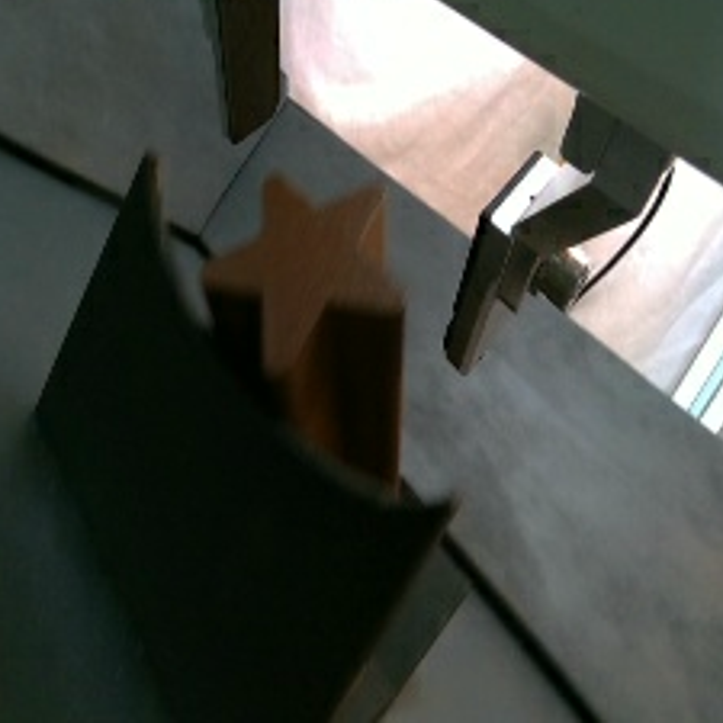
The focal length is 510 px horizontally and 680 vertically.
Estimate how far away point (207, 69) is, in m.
0.488
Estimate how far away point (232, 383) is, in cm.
12.5
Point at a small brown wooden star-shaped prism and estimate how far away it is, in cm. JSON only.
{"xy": [310, 310], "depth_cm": 12.2}
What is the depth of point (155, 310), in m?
0.143
